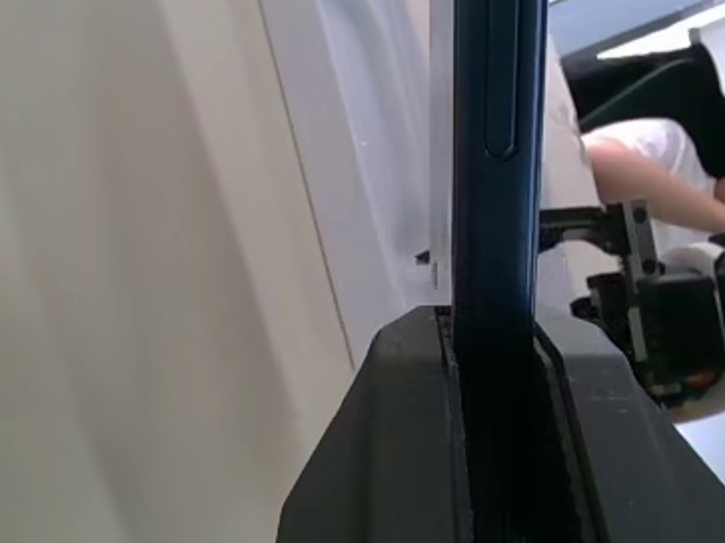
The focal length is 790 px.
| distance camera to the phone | 78 mm |
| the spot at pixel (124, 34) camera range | 181 mm |
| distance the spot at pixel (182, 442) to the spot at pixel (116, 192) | 53 mm |
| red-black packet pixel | Not in this picture |
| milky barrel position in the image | Not in the image |
